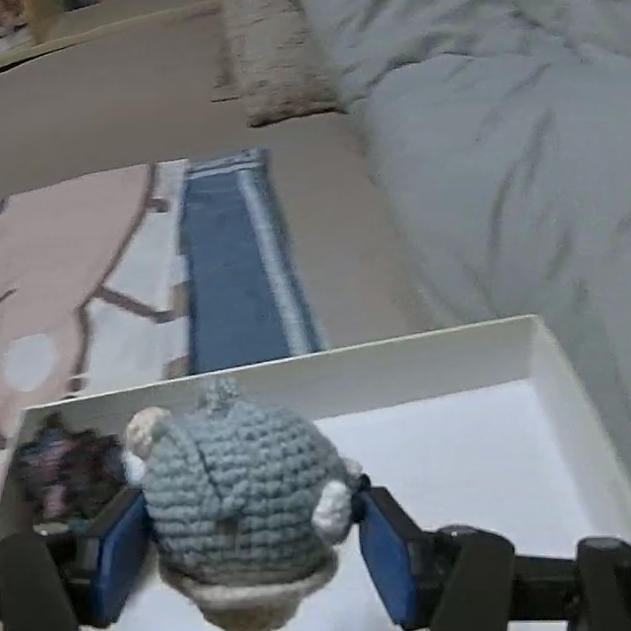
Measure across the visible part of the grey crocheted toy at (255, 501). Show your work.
Actual span ≈ 4.3 cm
Endpoints: (164, 576), (329, 443)
Span in pixels = √((329 - 164)² + (576 - 443)²) = 212 px
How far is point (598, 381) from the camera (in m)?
0.314
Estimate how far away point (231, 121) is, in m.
0.785
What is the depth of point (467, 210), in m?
0.435
